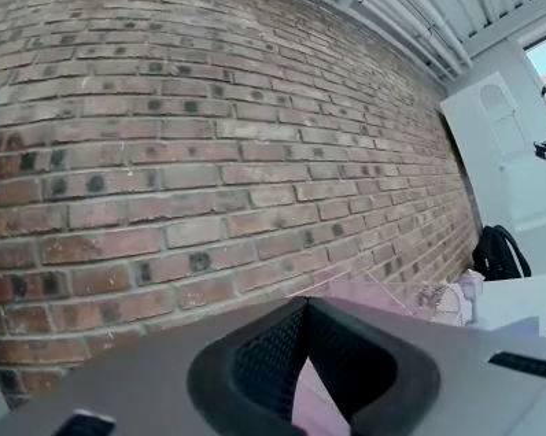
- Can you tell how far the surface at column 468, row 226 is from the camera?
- About 106.1 centimeters from the camera.
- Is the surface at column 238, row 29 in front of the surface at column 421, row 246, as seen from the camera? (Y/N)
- Y
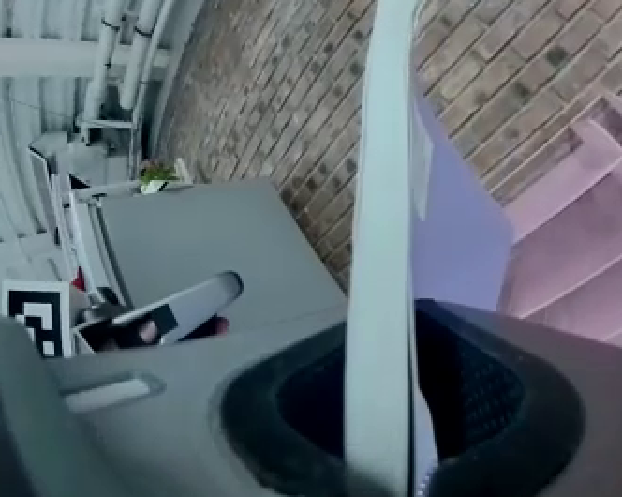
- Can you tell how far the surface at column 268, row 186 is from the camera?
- About 90.0 centimeters from the camera.
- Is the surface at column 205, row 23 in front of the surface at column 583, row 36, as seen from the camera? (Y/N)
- N
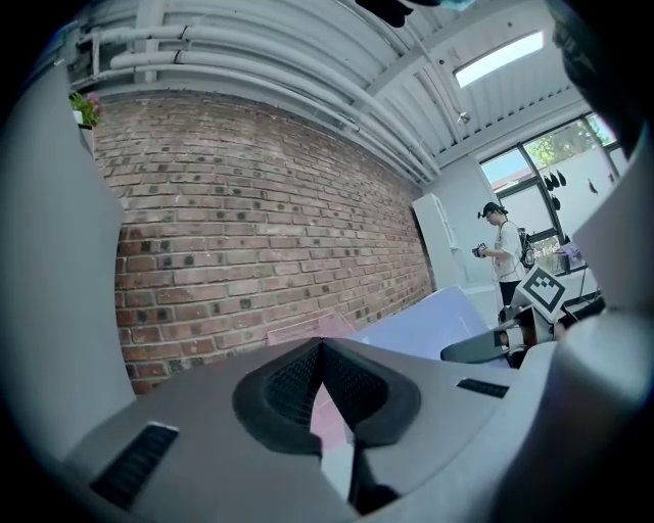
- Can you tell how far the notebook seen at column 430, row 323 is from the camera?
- About 19.5 centimeters from the camera.
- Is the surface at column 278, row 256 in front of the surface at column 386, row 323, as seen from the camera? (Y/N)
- N
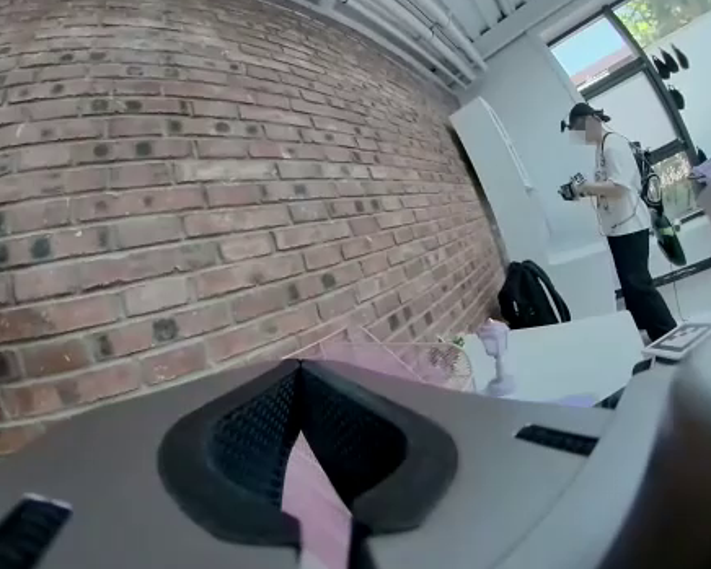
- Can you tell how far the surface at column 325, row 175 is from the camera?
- About 63.4 centimeters from the camera.
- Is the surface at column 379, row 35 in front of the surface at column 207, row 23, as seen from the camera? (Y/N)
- N
